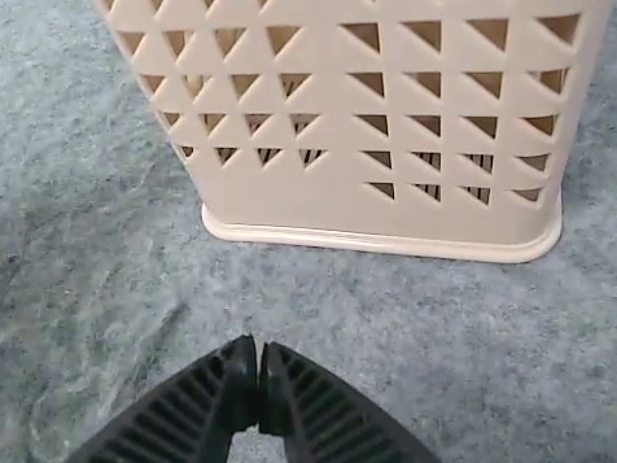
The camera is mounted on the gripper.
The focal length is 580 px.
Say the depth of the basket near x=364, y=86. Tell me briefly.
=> Roughly 16.4 centimetres from the viewpoint.
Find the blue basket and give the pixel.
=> This photo doesn't show any blue basket.
